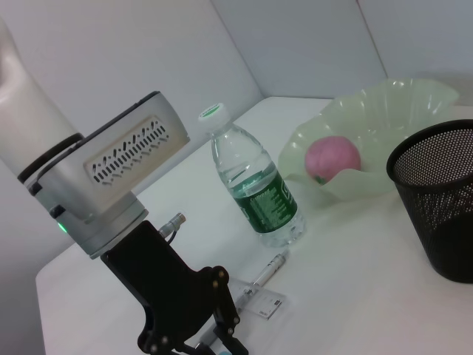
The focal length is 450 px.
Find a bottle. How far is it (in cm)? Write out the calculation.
Location: (255, 185)
Opposite edges: (208, 109), (291, 242)
Span in pixels = sqrt((291 - 208)^2 + (242 - 109)^2) = 157 px
Actual span: about 18.2 cm
Distance from the camera = focal length * actual span / span in pixels = 450 * 18.2 / 157 = 52.2 cm
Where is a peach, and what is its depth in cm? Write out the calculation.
Location: (332, 159)
Opposite edges: (306, 167), (356, 148)
Span in pixels = sqrt((356 - 306)^2 + (167 - 148)^2) = 53 px
Actual span: about 6.4 cm
Distance from the camera = focal length * actual span / span in pixels = 450 * 6.4 / 53 = 54.3 cm
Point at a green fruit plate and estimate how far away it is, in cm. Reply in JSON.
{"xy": [399, 103], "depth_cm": 59.2}
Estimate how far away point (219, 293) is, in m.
0.376
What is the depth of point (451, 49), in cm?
53.1
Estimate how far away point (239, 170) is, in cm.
48.0
